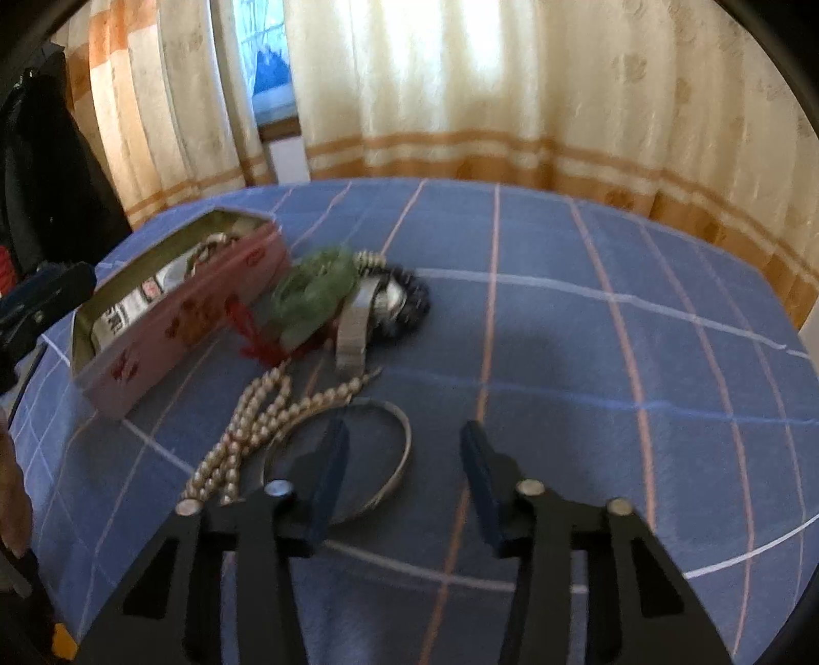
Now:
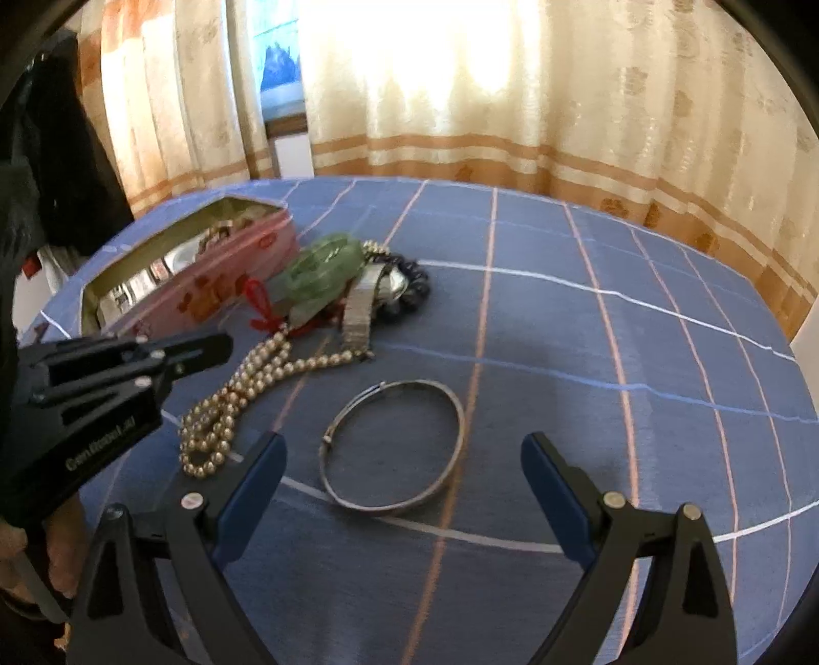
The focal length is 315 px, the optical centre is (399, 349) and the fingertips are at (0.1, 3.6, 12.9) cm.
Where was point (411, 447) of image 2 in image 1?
[413, 487]
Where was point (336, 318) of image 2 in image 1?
[329, 341]
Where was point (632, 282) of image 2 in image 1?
[646, 284]
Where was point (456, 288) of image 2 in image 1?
[459, 301]
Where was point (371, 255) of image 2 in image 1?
[365, 267]
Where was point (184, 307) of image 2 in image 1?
[173, 332]
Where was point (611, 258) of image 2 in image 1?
[622, 258]
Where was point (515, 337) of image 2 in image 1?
[524, 355]
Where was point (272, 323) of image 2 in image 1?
[262, 350]
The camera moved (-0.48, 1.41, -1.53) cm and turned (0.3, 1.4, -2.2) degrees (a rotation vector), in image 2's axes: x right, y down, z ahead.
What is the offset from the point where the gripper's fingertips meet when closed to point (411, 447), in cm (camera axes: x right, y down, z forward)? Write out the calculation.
Same point in image 1: (413, 487)
Lens distortion: too large to triangulate
Estimated depth ≈ 13.6 cm
Right of the camera ≈ 0.5 cm
Down from the camera ≈ 4.4 cm
Offset = (right, down, depth) - fingertips = (0.5, 4.4, 13.6) - (0.1, 3.6, 12.9) = (0.4, 0.8, 0.7) cm
Between the fingers? yes
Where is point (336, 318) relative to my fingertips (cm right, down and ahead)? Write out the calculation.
Same point in image 1: (329, 341)
Lens distortion: small
Without the rotation = (329, 341) rotated by (-0.3, -1.4, 2.2) degrees = (321, 340)
Parallax in y = 340 - 318 = 22 px
Pixels from centre = 340 - 349 = -9 px
Depth = (focal length · move down - pixels from centre · move ahead) / parallax = (315 · 1.41 - (-9) · (-1.53)) / 22 = (444.15 - 13.77) / 22 = 430.38 / 22 = 19.6 cm
Right of the camera = (x - centre x) · depth / focal length = (336 - 399) · 19.6 / 315 = -3.9 cm
Down from the camera = (y - centre y) · depth / focal length = (318 - 349) · 19.6 / 315 = -1.9 cm
Offset = (right, down, depth) - fingertips = (-3.9, -1.9, 19.6) - (0.1, 3.6, 12.9) = (-4.0, -5.5, 6.7) cm
Between the fingers? no
